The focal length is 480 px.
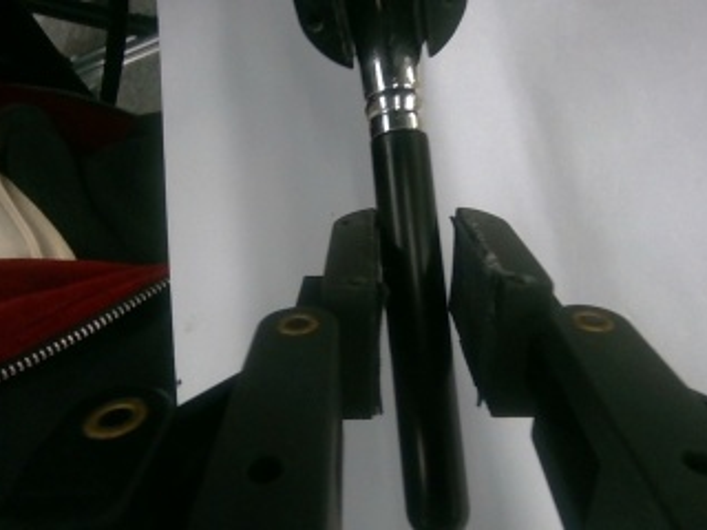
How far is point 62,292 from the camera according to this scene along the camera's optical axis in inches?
7.56

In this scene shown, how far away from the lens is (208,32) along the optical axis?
0.228 meters

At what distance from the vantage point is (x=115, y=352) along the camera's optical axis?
0.190 m

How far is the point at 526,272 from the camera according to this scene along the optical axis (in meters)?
0.073

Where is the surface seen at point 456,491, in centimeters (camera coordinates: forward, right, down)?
(9.1, 2.0, 4.4)

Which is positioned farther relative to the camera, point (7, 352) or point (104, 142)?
point (104, 142)

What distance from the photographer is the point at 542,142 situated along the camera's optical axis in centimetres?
16.0

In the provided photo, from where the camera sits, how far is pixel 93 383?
0.183 meters

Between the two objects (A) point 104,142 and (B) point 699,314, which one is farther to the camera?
(A) point 104,142

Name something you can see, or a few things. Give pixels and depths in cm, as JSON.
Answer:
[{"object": "black handle", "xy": [412, 221], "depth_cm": 9.4}]

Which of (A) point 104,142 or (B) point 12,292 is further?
(A) point 104,142

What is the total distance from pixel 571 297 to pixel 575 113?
6.4cm

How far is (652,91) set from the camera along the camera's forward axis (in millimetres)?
153

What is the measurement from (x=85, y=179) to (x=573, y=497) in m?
0.277

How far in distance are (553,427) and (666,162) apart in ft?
0.394

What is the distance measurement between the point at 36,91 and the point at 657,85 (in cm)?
34.6

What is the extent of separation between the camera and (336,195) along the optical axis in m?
0.180

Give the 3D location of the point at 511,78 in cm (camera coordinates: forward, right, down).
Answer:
(17.1, 5.8, -6.8)
